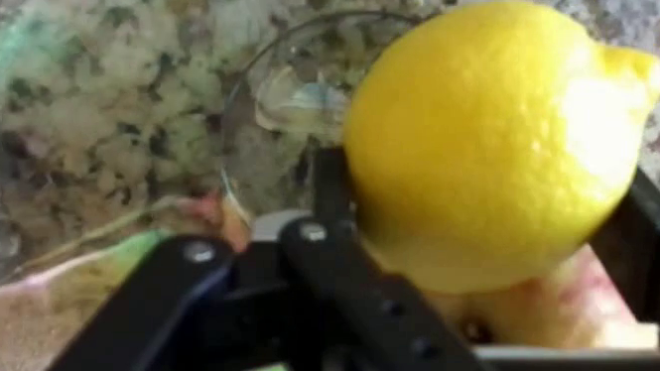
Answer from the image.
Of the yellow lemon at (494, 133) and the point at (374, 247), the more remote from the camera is the point at (374, 247).
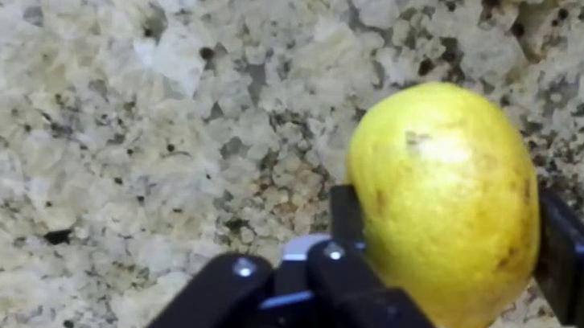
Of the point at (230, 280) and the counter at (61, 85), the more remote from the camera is the counter at (61, 85).
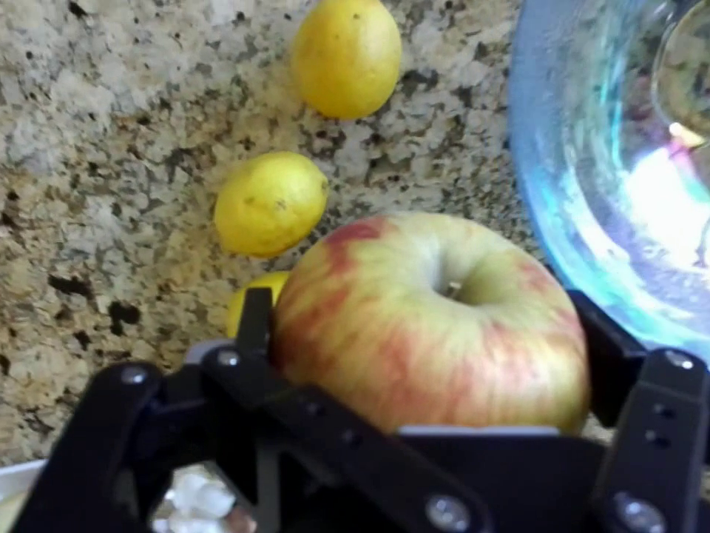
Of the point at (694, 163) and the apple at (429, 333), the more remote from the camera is the point at (694, 163).
